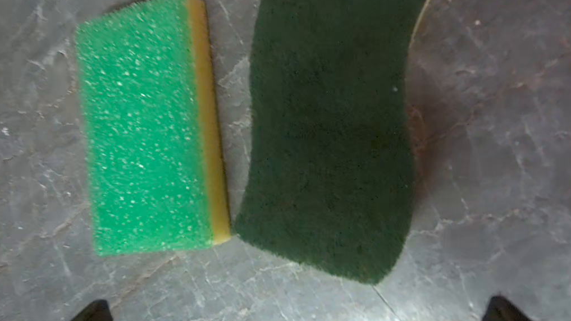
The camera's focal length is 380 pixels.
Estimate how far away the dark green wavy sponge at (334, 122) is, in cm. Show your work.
Physical span: about 6.3 cm
Endpoints: (251, 114), (409, 130)
Span in the image = sqrt((409 - 251)^2 + (130 - 114)^2) = 159 px
Depth = focal length * physical span / span in the image = 380 * 6.3 / 159 = 15.1 cm
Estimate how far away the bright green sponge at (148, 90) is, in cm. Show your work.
Physical span: about 11.2 cm
Endpoints: (140, 2), (163, 250)
Span in the image = sqrt((163 - 140)^2 + (250 - 2)^2) = 249 px
Depth = focal length * physical span / span in the image = 380 * 11.2 / 249 = 17.1 cm
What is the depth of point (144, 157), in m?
0.18
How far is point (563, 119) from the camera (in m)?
0.14
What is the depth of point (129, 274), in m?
0.21
